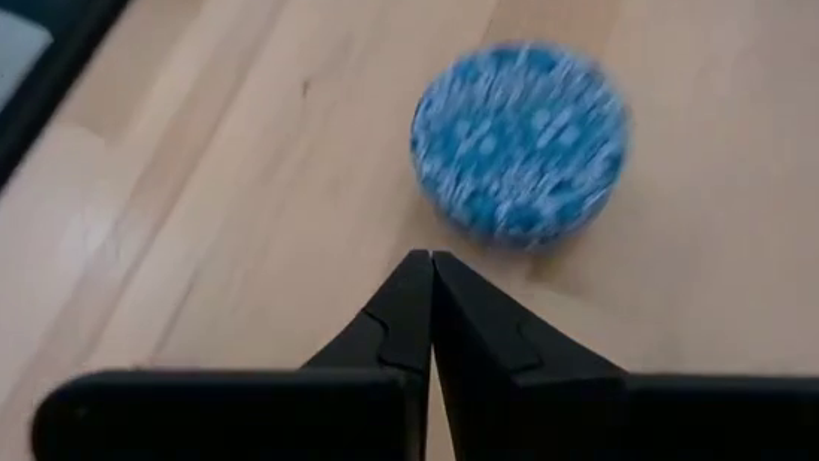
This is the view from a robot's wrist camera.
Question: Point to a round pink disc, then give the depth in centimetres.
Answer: No round pink disc visible

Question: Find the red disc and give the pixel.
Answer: Not in this picture

